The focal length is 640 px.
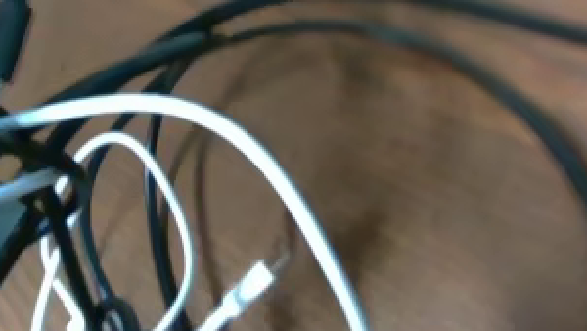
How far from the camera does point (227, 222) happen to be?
9.43 inches

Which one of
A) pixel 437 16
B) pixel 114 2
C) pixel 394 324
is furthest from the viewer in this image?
pixel 114 2

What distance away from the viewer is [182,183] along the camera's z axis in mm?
258

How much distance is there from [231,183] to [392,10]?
0.090 metres

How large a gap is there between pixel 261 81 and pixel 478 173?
98 mm

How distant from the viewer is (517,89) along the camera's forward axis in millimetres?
217

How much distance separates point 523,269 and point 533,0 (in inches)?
3.74

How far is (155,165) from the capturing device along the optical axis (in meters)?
0.257

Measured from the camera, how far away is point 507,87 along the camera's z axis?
21.9cm

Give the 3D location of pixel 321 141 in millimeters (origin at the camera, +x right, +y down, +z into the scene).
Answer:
(10, -8, 239)

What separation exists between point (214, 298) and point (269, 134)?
6.8 centimetres

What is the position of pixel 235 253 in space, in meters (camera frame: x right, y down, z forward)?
(-0.022, 0.032, 0.232)

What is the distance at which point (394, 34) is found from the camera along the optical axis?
24.7cm

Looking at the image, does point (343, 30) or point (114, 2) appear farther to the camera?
point (114, 2)

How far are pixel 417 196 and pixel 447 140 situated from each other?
0.071 feet

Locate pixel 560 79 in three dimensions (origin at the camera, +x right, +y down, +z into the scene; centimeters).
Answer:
(8.2, -2.6, 21.3)

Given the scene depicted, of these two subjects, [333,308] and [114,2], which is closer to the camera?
[333,308]

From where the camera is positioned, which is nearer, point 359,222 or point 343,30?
point 359,222

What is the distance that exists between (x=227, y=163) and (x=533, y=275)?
0.386 ft

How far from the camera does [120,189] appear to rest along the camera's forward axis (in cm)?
27.3

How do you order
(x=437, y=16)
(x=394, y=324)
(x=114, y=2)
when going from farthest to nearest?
(x=114, y=2) > (x=437, y=16) > (x=394, y=324)

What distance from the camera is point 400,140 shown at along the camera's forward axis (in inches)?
8.89

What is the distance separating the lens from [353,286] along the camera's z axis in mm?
207
